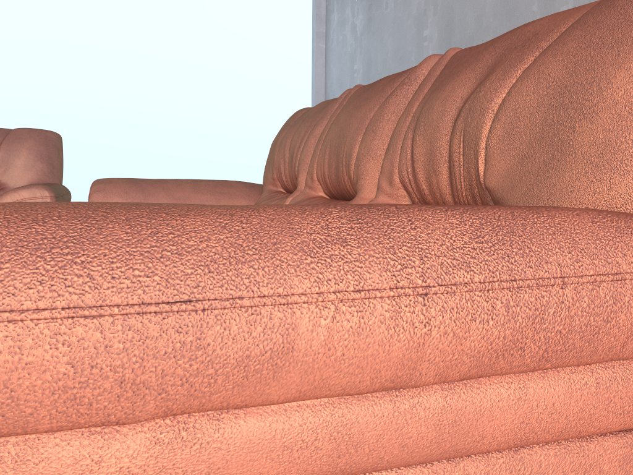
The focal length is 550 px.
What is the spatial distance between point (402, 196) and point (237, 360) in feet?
2.84

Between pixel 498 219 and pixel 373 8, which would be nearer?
pixel 498 219

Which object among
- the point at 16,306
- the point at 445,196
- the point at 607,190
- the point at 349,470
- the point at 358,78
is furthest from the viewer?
the point at 358,78

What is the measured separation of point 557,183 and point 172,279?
0.55 m

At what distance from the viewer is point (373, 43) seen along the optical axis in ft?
12.4

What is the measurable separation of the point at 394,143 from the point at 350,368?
861mm

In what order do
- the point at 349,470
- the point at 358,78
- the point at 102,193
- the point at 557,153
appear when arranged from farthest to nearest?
the point at 358,78 > the point at 102,193 > the point at 557,153 > the point at 349,470

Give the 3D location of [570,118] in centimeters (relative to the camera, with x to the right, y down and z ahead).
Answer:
(33, -15, 71)

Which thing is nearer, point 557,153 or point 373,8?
point 557,153

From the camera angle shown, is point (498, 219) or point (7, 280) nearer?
point (7, 280)

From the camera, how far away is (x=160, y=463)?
0.37 meters

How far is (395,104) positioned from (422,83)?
4.0 inches

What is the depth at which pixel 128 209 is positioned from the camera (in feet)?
1.26

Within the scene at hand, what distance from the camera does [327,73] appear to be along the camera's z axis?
4.67 metres

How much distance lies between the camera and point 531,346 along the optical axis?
436 mm

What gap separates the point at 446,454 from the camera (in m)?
0.45

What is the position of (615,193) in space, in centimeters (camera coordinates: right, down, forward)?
(35, -5, 64)

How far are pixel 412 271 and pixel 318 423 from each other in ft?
0.43

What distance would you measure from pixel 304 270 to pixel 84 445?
182 millimetres

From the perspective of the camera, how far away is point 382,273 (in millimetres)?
383

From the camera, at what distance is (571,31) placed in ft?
2.57

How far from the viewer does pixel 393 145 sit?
118 cm

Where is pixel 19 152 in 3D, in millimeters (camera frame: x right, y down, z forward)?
(-1572, -450, 2901)
